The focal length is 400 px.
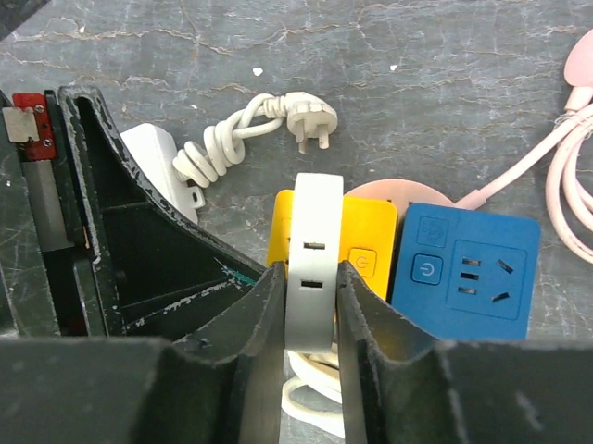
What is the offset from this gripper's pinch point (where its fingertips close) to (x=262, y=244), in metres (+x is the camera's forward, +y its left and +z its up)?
(0.137, 0.029, 0.001)

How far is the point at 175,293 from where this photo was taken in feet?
0.49

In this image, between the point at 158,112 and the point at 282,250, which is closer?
the point at 282,250

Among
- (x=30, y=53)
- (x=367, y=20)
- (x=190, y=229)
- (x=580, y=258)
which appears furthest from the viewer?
(x=30, y=53)

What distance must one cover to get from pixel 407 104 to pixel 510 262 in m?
0.14

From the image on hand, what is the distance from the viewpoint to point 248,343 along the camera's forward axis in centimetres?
7.5

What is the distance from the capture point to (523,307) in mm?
167

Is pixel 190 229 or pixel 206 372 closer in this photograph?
pixel 206 372

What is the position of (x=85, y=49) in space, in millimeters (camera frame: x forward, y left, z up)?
(331, 170, 140)

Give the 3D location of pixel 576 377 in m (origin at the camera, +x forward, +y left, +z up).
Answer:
(0.032, -0.023, -0.013)

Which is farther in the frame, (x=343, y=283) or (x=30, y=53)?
(x=30, y=53)

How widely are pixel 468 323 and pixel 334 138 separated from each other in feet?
0.52

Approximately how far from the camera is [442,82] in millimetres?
266

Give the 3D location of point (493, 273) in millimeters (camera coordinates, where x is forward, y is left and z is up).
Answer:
(170, -86, -22)

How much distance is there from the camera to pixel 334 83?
11.13 inches

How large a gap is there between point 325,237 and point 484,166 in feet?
0.57

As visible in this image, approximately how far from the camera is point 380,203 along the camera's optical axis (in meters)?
0.18

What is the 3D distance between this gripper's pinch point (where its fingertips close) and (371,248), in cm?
4.0

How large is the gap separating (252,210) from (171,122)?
9.4cm

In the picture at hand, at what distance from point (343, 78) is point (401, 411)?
0.27m

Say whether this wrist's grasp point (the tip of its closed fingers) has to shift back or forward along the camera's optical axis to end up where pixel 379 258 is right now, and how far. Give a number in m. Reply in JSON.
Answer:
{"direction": "forward", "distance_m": 0.027}

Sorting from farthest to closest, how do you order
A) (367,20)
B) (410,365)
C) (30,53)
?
(30,53) > (367,20) > (410,365)

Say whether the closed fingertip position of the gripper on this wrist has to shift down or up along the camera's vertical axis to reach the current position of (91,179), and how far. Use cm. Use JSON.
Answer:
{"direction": "up", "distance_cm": 3.0}

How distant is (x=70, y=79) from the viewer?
33.3 cm

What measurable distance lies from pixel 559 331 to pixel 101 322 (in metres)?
0.25

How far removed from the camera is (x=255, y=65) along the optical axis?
0.30m

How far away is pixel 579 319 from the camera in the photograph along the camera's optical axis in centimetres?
23.8
